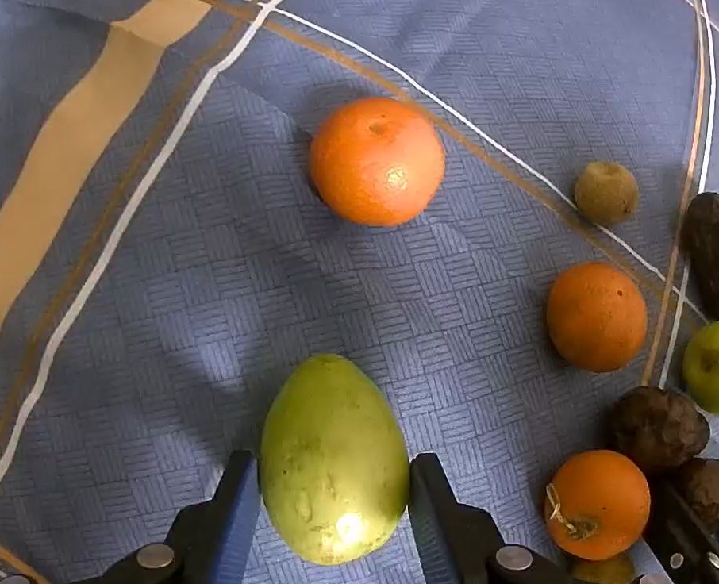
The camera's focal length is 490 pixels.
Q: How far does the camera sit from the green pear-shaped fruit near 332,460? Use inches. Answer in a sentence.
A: The camera sees the green pear-shaped fruit near 332,460 at a depth of 3.9 inches.
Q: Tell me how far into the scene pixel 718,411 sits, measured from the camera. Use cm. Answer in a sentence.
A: In camera coordinates, pixel 718,411 has a depth of 15.0 centimeters.
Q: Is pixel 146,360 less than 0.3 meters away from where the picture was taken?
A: Yes
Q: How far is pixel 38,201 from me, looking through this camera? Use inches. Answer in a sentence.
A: From the viewpoint of this photo, pixel 38,201 is 5.2 inches away.
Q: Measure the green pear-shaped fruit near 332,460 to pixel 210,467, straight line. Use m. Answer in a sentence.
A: Between the green pear-shaped fruit near 332,460 and pixel 210,467, the distance is 0.050 meters.
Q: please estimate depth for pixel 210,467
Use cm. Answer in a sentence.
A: Pixel 210,467 is at a depth of 12.9 centimeters.
